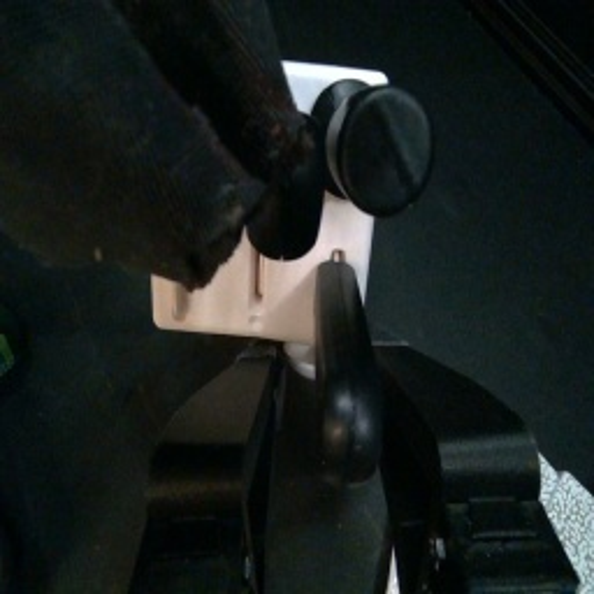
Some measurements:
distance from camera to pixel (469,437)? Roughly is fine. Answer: 73 millimetres
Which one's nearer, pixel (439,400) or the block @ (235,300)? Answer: pixel (439,400)
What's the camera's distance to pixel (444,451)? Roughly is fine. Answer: 72 millimetres
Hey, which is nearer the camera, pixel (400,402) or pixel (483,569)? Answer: pixel (483,569)
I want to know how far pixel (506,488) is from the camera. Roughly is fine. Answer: 71 millimetres
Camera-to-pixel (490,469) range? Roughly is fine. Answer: 71 millimetres
